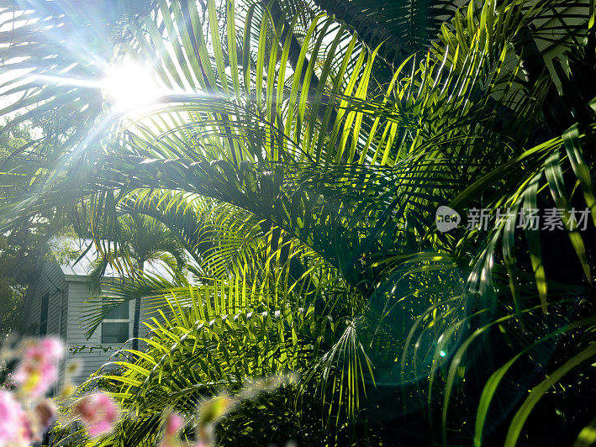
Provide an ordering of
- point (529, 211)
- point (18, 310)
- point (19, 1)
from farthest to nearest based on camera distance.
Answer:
point (18, 310), point (19, 1), point (529, 211)

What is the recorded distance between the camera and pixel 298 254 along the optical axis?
245 cm

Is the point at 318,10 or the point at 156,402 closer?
the point at 156,402

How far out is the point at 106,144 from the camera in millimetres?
1991

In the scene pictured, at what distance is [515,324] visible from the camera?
57.8 inches

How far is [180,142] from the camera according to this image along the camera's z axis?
6.81 feet

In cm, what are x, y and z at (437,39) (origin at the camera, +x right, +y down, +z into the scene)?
(105, -140, 400)

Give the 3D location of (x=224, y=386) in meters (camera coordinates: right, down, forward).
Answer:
(-0.25, 0.56, 1.80)

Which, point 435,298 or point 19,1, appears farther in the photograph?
point 19,1

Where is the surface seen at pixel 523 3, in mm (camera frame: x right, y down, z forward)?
(722, -705, 1703)

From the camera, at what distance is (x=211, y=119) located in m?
2.07

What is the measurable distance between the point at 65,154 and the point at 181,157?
17.4 inches

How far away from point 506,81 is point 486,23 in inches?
20.7

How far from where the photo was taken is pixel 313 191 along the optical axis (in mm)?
1813

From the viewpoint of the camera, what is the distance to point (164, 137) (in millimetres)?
2005

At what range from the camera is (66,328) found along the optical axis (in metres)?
11.7

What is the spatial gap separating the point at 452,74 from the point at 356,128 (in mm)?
379

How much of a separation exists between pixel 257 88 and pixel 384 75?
1647mm

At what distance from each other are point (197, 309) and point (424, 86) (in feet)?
4.07

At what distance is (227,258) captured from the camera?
112 inches

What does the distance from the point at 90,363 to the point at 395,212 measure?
38.8 feet

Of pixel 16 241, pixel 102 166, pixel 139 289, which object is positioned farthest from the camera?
pixel 16 241

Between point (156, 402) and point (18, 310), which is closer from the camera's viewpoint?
point (156, 402)
